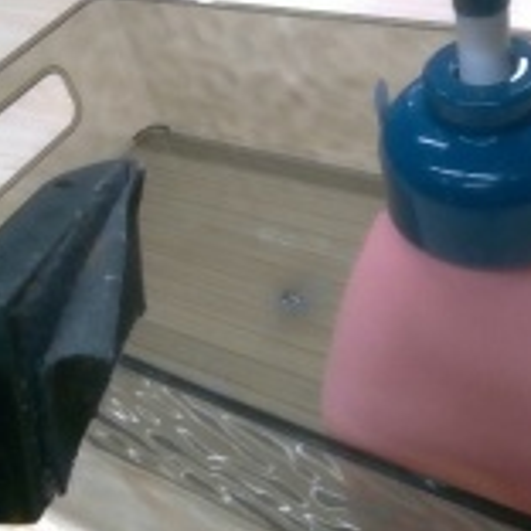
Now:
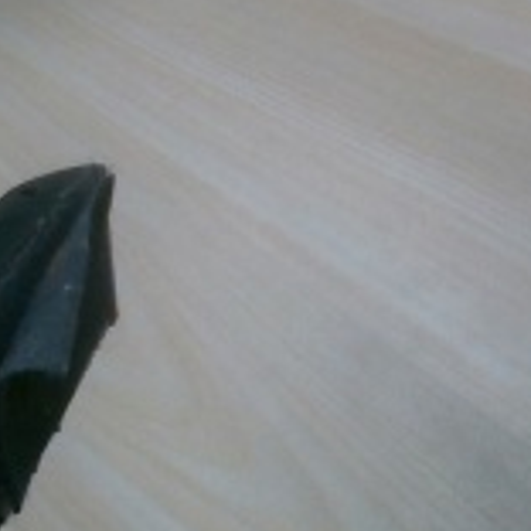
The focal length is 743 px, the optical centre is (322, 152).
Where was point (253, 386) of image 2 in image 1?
out of view
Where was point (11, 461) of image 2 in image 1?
on the gripper
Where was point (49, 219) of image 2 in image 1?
on the gripper
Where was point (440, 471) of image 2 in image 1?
out of view
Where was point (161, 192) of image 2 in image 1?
out of view
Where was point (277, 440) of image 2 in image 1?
out of view
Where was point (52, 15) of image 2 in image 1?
out of view
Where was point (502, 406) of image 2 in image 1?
out of view
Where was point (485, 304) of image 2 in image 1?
out of view
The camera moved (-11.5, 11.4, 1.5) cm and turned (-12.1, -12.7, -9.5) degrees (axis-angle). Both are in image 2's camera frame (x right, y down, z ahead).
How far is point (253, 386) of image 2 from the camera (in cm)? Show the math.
Match in image 1: out of view, so can't triangulate
Depth by eye ~ 16.6 cm
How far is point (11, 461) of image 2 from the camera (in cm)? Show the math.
Match in image 1: it moves with the camera, so can't triangulate
Depth by eye ~ 6.8 cm
